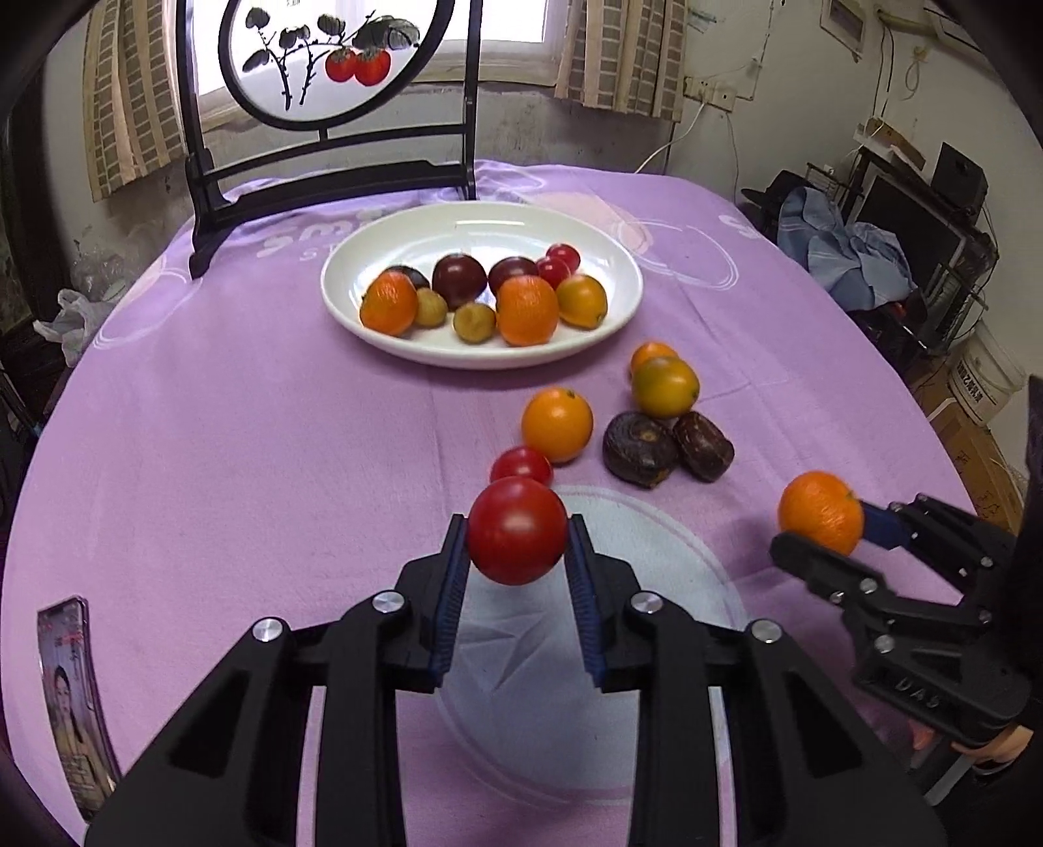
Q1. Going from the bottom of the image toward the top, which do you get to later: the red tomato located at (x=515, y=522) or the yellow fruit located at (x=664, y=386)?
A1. the yellow fruit

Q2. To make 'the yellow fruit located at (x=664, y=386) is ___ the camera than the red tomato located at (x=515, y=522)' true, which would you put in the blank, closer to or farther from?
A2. farther from

